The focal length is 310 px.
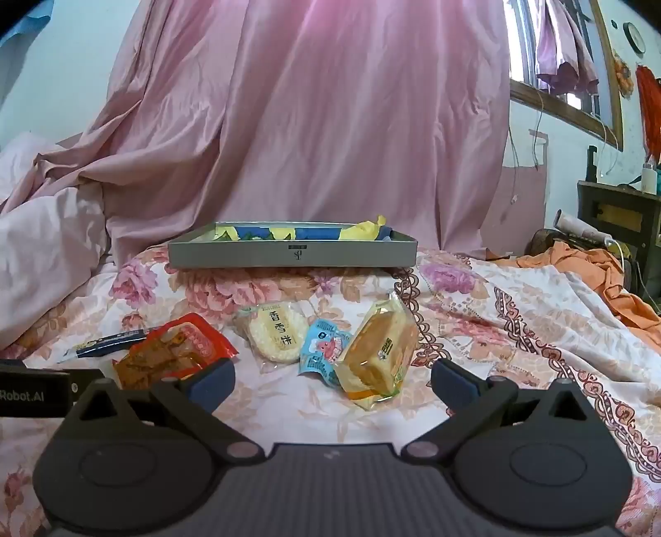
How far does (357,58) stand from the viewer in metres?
0.544

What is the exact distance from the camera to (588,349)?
29.0 cm

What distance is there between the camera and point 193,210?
0.572 m

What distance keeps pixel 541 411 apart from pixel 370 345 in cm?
21.5

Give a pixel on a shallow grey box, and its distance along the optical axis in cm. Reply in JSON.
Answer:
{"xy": [289, 250], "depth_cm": 38.2}

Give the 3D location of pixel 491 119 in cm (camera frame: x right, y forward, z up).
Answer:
(40.0, 61.5, 42.8)

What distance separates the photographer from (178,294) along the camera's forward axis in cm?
41.3

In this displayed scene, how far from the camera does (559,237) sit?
732mm

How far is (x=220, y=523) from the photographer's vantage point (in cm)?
3.5

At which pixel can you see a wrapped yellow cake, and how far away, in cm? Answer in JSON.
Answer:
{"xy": [378, 351], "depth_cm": 26.0}

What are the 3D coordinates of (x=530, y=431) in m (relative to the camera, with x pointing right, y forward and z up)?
(0.045, 0.054, -0.033)

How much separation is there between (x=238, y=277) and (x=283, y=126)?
43.0 centimetres

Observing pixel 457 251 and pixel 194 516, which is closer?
pixel 194 516

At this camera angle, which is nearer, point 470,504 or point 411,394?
point 470,504

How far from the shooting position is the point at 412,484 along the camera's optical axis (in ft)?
0.150

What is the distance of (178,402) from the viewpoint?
0.071 m

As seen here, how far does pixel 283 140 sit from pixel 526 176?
75.4cm

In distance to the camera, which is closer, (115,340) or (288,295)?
(115,340)

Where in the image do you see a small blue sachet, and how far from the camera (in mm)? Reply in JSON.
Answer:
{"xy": [324, 349], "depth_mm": 324}

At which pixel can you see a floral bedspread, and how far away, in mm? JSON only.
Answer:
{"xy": [475, 314], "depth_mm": 402}

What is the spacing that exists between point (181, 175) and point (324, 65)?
0.419 m

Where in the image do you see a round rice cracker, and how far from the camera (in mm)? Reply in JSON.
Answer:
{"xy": [277, 333], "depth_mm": 326}
